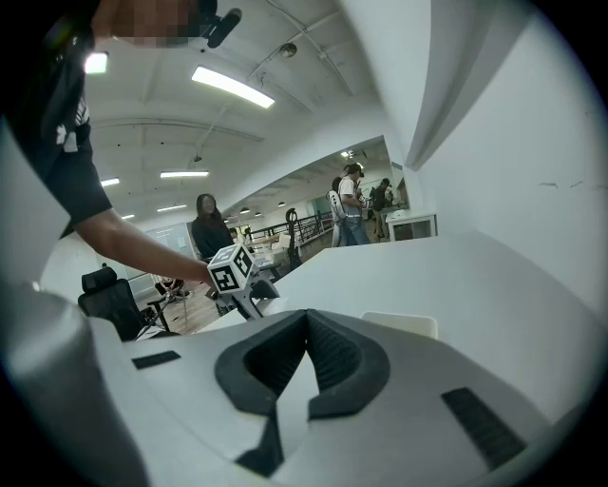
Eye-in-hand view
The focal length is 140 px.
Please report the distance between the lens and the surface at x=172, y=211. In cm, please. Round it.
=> I'd estimate 447 cm.
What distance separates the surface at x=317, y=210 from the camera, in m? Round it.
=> It's roughly 5.17 m from the lens.
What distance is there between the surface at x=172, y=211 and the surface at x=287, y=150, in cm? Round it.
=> About 520 cm apart.
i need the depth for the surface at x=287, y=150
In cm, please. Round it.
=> It's roughly 303 cm from the lens.
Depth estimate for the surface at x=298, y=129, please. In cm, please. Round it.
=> Depth: 272 cm.
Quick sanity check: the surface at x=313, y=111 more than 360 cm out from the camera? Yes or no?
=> no
